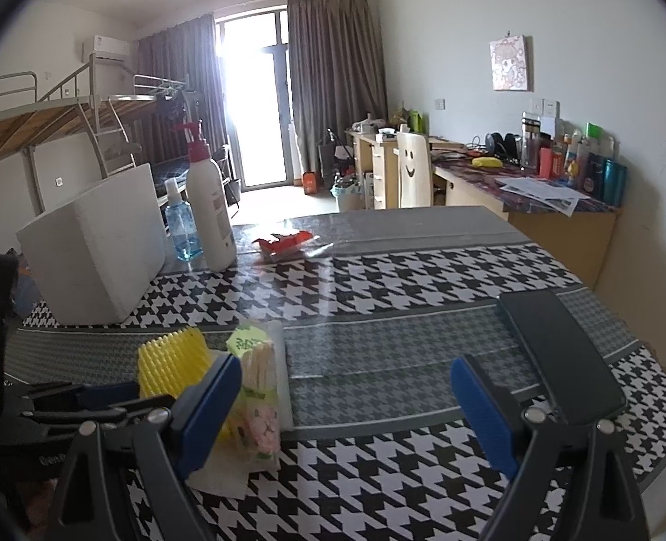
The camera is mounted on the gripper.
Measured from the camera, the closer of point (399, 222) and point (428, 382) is point (428, 382).
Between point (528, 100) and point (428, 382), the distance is 138.8cm.
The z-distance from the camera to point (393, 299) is 28.3cm.
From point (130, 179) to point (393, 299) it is 36.2cm.
